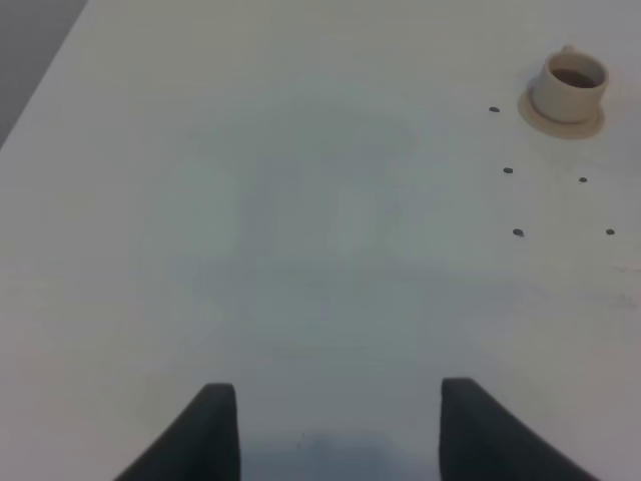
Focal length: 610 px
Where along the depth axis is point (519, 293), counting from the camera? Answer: The estimated depth of point (519, 293) from the camera is 31.4 centimeters.
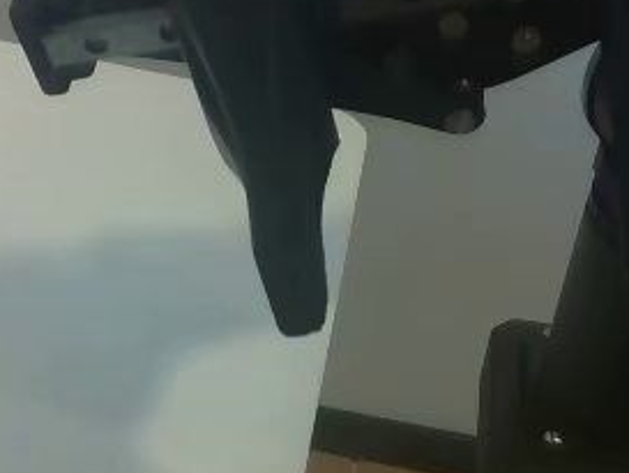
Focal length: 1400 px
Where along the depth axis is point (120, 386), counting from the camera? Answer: The estimated depth of point (120, 386) from the camera is 46.9 centimeters.
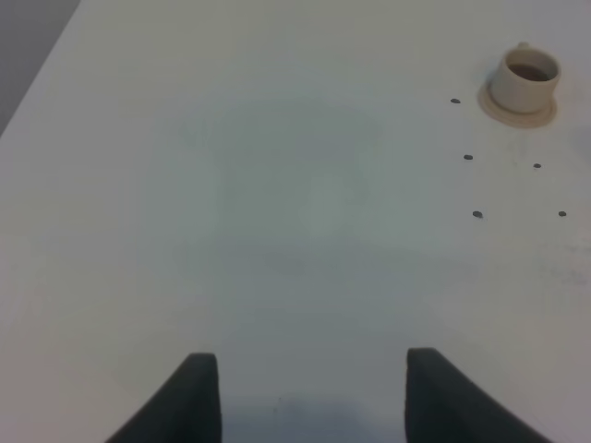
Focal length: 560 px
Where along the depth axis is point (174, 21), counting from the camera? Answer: The estimated depth of point (174, 21) from the camera is 43.9 centimeters.
